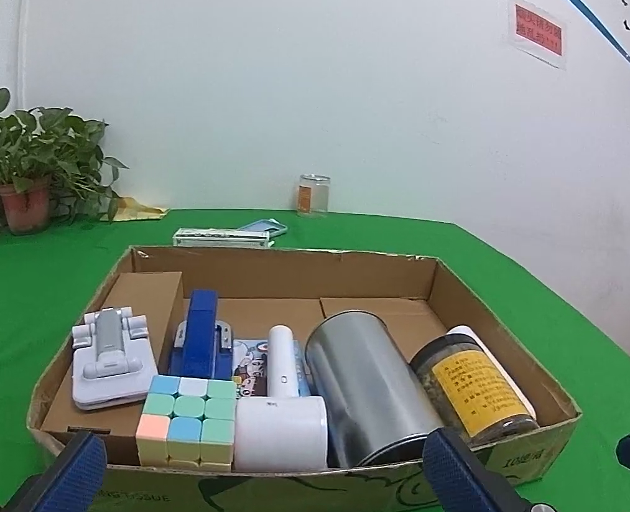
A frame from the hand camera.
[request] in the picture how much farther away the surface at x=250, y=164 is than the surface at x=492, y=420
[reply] The surface at x=250, y=164 is 811 mm farther back.
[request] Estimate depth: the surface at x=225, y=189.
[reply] Somewhere near 1057 mm.
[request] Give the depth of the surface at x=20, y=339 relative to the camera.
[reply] I'd estimate 384 mm.
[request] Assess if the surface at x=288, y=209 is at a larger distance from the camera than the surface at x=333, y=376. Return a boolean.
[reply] True
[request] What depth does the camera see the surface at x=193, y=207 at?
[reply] 1070 mm from the camera.
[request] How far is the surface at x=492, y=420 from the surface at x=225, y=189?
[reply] They're about 955 mm apart.
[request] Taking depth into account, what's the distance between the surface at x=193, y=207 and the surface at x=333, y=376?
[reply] It comes to 891 mm.
